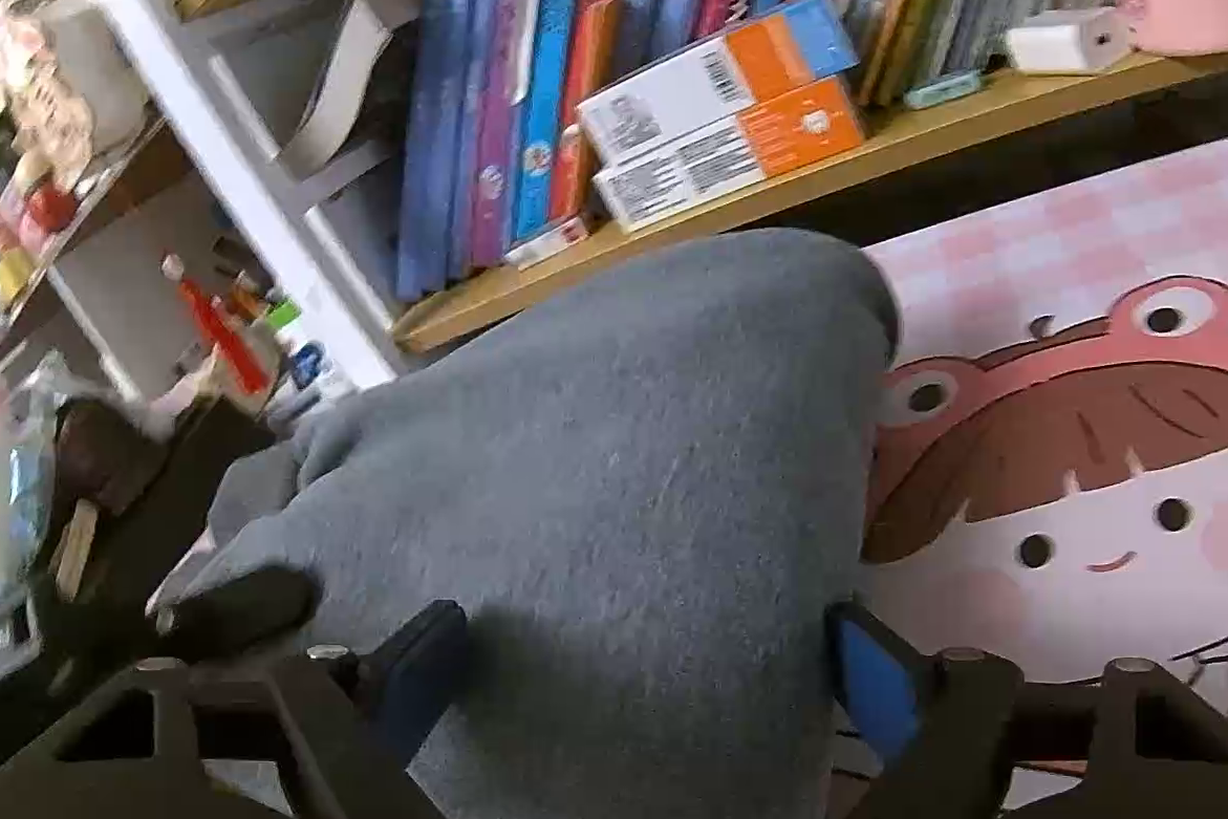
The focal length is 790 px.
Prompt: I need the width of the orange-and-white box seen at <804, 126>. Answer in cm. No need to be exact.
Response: ~4 centimeters.

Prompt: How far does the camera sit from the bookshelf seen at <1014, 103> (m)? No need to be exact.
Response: ~0.32 meters.

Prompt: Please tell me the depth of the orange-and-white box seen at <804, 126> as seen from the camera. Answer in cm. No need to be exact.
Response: ~37 centimeters.

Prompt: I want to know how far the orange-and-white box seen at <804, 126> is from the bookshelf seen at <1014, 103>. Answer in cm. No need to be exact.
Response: ~11 centimeters.

